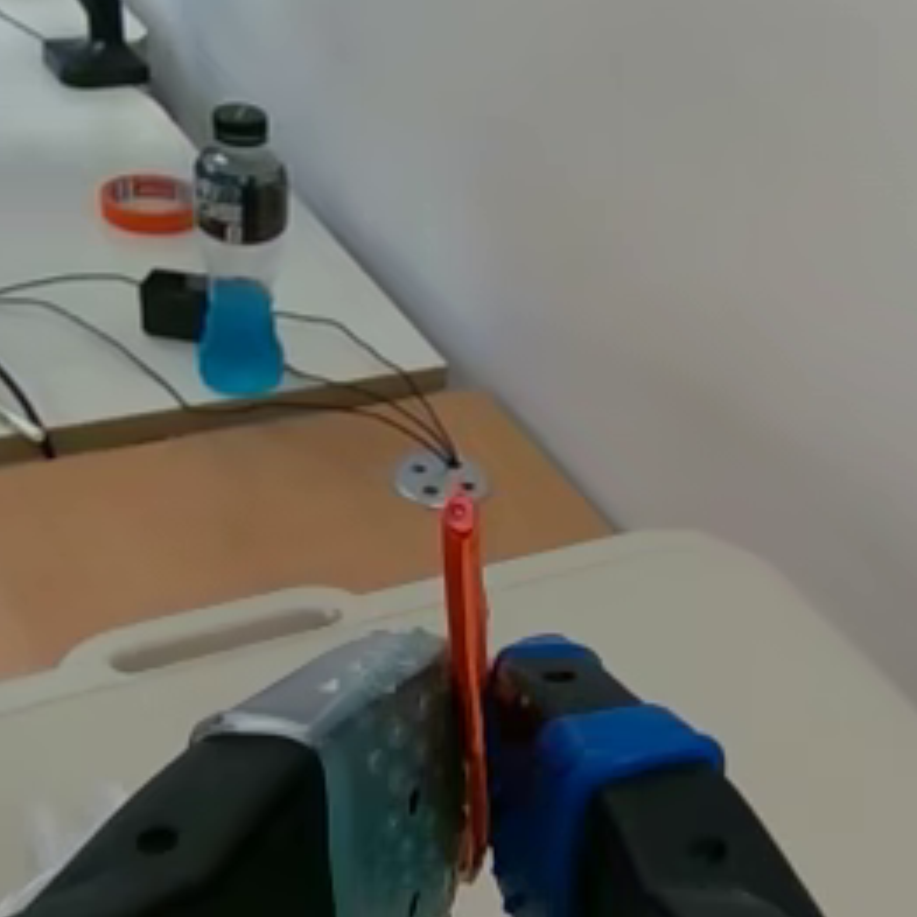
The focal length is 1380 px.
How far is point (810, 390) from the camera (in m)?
0.873
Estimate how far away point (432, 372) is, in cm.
119.7
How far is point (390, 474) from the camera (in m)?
1.087
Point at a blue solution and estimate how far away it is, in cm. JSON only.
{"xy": [239, 351], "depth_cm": 112.0}
